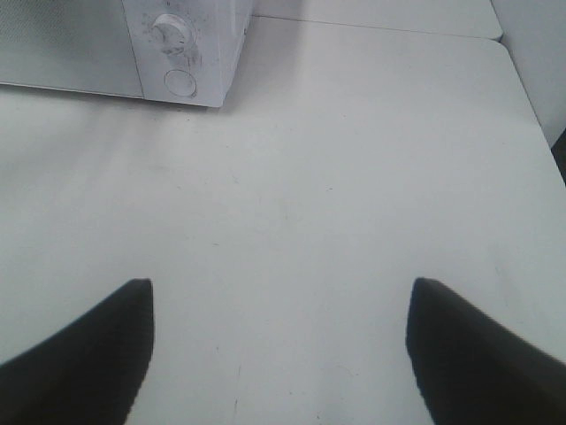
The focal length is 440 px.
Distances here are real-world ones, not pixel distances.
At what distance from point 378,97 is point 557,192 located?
0.231 m

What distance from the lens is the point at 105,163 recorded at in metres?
0.474

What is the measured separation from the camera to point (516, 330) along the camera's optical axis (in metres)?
0.378

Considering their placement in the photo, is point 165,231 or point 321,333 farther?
point 165,231

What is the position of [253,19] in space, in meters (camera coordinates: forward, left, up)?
(0.677, 0.045, 0.267)

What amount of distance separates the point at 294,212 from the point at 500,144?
273mm

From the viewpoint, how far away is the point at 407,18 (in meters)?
0.706

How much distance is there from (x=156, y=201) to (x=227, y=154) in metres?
0.095

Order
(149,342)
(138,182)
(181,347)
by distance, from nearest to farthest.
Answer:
(149,342) → (181,347) → (138,182)

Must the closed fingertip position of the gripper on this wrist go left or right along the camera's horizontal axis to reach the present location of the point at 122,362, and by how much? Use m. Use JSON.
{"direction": "left", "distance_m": 0.035}

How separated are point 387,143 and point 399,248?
14.5cm

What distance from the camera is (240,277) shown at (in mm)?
395

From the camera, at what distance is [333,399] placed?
33.5 centimetres

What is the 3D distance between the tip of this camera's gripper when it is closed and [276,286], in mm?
275

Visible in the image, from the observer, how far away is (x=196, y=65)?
0.475 meters

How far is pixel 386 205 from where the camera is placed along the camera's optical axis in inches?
18.00

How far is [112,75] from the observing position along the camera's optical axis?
49.8 centimetres

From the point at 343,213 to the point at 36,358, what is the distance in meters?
0.384

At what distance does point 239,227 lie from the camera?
0.429m

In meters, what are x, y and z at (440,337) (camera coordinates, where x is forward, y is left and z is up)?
(0.101, -0.036, -0.032)

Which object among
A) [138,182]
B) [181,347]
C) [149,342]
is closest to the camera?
[149,342]

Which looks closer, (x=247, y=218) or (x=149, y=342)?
(x=149, y=342)

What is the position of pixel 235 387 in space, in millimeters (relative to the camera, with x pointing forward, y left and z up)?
(337, 36, -145)

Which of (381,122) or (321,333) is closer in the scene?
(321,333)

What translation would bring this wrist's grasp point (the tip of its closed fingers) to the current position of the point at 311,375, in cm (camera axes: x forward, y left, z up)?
(22.5, -2.2, -10.9)

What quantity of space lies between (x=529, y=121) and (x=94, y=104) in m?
0.535

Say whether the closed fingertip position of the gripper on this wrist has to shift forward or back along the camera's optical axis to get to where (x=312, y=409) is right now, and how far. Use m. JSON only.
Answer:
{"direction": "forward", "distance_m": 0.210}
